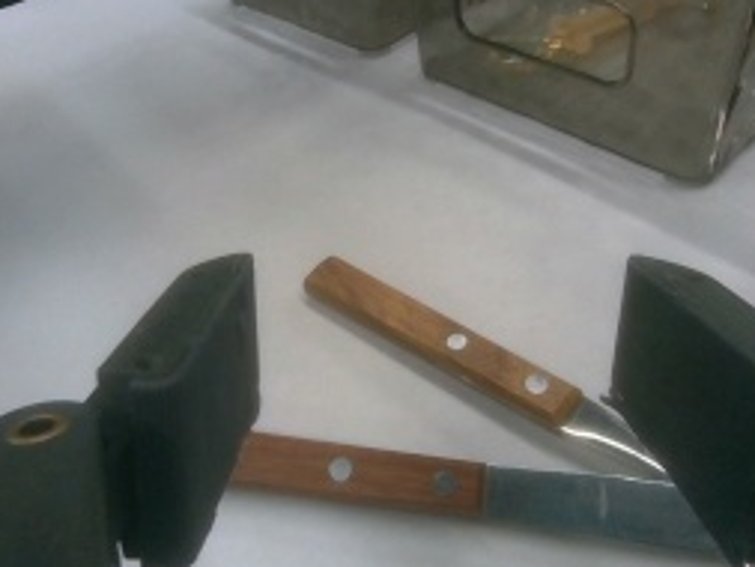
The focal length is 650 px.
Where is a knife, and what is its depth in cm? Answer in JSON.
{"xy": [565, 502], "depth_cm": 15.6}
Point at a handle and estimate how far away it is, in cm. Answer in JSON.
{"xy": [529, 389], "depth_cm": 17.7}
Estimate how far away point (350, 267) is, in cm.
22.1
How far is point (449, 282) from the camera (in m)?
0.225
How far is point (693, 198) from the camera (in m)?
0.236
